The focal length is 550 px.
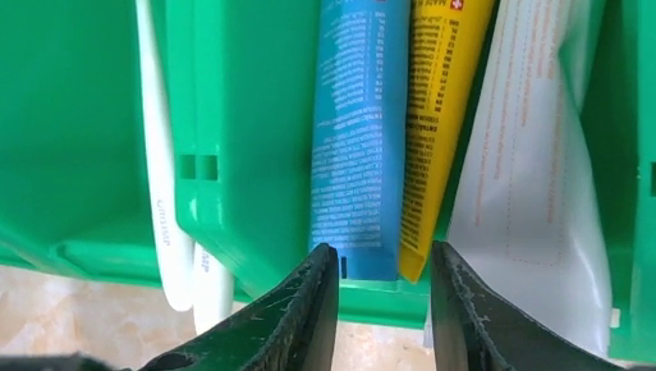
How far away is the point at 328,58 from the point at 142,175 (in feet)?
0.477

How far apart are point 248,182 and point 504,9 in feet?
0.281

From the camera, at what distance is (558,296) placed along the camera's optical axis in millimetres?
138

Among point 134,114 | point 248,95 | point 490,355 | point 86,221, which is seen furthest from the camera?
point 134,114

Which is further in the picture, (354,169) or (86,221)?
(86,221)

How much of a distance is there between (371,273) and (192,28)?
8.4 centimetres

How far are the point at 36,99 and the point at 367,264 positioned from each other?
16.2cm

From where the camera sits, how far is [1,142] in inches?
8.94

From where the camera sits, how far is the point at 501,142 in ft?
0.462

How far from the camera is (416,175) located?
0.529 ft

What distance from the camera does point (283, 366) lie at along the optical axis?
78mm

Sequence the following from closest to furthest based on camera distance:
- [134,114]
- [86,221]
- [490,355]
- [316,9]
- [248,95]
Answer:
[490,355] < [248,95] < [316,9] < [86,221] < [134,114]

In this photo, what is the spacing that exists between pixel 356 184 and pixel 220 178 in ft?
0.120

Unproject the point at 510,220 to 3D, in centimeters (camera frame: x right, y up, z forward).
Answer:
(4.8, -0.9, 14.2)

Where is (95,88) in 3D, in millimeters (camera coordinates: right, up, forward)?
(-103, 43, 260)

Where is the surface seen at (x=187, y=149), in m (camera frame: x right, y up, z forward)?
(-0.038, 0.010, 0.159)

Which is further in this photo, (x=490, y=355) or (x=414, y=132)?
(x=414, y=132)

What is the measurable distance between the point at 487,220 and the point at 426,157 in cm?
2.7

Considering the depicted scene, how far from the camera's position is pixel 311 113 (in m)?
0.180

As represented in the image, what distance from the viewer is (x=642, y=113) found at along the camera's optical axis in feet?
0.323

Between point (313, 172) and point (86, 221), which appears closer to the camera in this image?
point (313, 172)

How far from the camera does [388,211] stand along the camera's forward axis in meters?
0.151

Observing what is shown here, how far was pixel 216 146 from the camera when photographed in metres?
0.152
